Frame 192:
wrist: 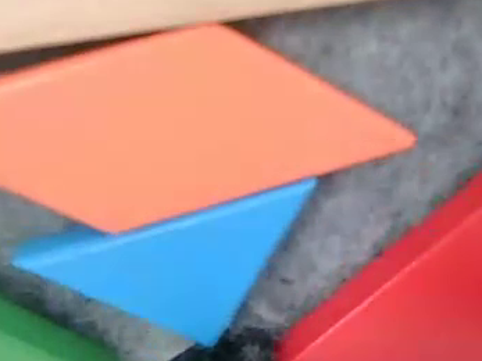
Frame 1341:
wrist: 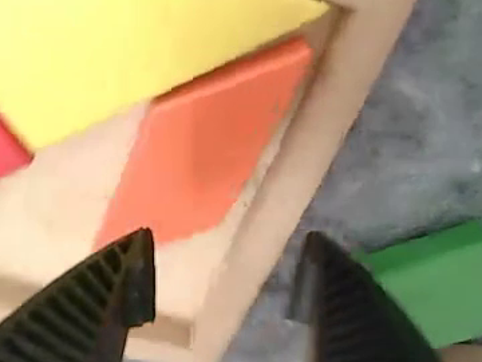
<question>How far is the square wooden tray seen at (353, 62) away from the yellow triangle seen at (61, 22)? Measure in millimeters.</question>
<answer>57 mm</answer>
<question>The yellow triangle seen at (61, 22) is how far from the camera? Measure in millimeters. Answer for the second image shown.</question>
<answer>110 mm</answer>
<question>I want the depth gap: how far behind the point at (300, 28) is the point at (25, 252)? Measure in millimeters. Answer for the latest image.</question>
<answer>36 mm</answer>
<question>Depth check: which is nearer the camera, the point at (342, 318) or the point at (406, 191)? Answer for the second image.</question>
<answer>the point at (342, 318)</answer>
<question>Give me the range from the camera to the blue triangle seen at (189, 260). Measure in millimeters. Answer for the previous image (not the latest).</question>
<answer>102 mm</answer>
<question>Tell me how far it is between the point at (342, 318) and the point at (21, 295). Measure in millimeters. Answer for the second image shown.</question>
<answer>95 mm</answer>
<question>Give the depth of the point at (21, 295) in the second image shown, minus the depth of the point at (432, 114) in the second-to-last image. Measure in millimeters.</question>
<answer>55 mm</answer>
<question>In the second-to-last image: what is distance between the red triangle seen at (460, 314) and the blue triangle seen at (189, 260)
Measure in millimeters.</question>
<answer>48 mm</answer>
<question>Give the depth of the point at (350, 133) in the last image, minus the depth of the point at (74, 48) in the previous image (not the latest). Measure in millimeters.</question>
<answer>41 mm</answer>
